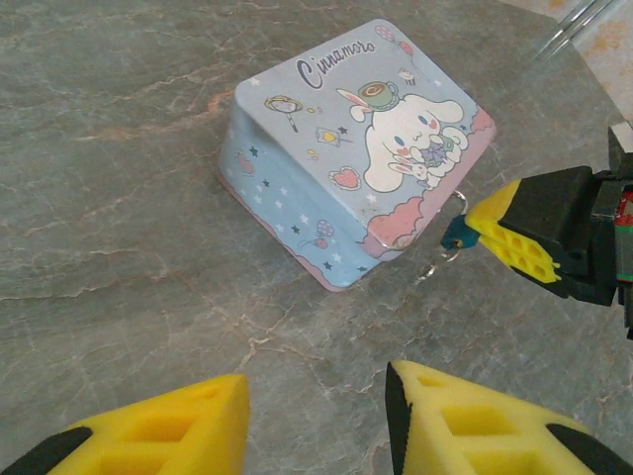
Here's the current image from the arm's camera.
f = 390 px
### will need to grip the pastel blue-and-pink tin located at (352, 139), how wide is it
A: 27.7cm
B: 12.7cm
B

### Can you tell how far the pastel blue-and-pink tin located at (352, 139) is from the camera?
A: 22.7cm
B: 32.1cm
A

